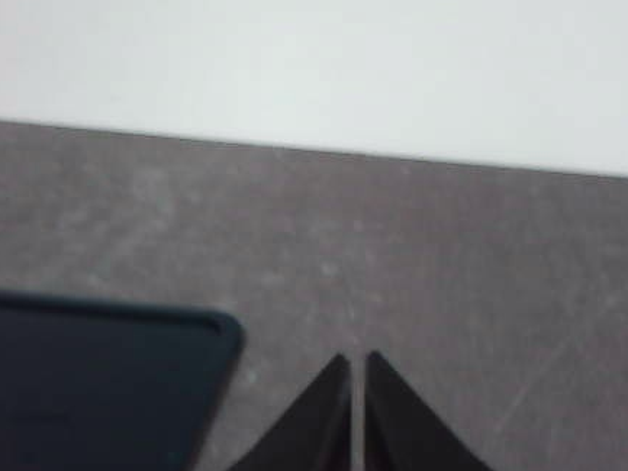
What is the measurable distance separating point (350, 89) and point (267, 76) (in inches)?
3.52

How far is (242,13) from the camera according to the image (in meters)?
0.675

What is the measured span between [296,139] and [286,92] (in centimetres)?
5.4

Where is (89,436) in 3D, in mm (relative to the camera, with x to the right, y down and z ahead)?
(-109, 98, 330)

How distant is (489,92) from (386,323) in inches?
13.56

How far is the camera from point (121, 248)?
20.10 inches

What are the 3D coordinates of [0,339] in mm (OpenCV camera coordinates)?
(-182, 61, 398)

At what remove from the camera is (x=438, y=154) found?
27.79 inches

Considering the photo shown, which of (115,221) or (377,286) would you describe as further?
(115,221)

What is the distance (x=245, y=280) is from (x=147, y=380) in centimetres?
12.4

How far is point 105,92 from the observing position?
0.733 meters

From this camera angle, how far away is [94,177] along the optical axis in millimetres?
634

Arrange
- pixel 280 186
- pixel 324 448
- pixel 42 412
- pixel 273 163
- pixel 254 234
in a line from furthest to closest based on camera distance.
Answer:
pixel 273 163 > pixel 280 186 > pixel 254 234 > pixel 42 412 > pixel 324 448

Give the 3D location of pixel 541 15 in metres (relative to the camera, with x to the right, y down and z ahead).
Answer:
(0.225, -0.218, 0.631)

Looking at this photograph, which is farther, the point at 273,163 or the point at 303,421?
the point at 273,163

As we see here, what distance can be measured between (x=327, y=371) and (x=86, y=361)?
0.984ft

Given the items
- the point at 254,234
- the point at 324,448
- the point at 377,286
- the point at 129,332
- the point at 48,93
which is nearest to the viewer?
the point at 324,448

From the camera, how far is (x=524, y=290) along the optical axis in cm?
47.6

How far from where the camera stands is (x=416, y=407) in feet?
0.322

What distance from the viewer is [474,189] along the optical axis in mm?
649

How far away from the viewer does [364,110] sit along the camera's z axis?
698mm

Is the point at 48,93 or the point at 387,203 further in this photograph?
the point at 48,93

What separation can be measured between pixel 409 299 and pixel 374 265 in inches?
2.01
